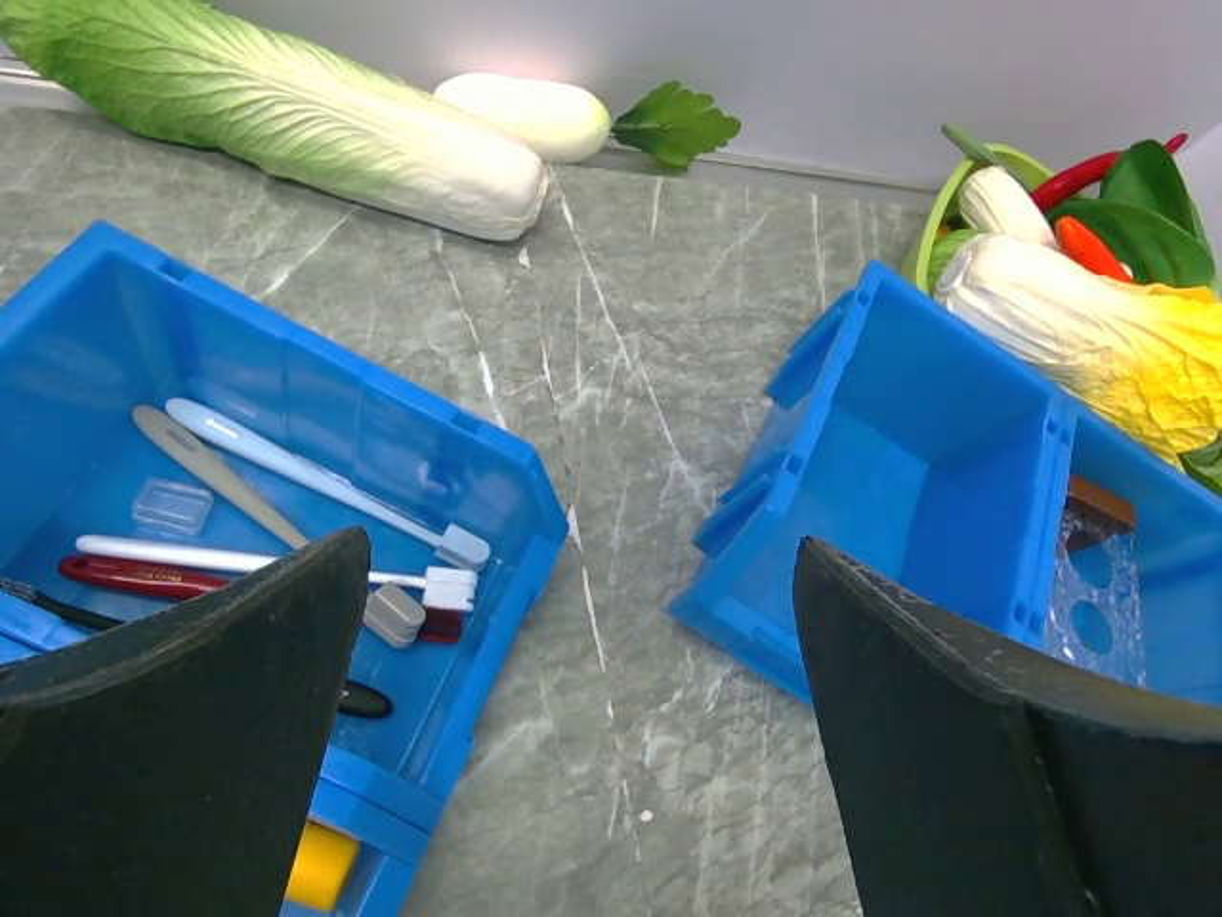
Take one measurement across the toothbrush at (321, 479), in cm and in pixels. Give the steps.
Physical size ≈ 18.4 cm
Edges: (167, 402), (486, 561)
Size in pixels = √((486 − 167)² + (561 − 402)²) = 356 px
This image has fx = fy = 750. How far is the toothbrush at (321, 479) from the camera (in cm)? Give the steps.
Depth = focal length × physical size ÷ size in pixels = 750 × 18.4 ÷ 356 = 38.8 cm
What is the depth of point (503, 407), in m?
0.461
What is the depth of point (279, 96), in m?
0.419
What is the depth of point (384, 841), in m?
0.274
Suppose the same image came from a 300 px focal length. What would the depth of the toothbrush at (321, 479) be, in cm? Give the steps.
Depth = focal length × physical size ÷ size in pixels = 300 × 18.4 ÷ 356 = 15.5 cm
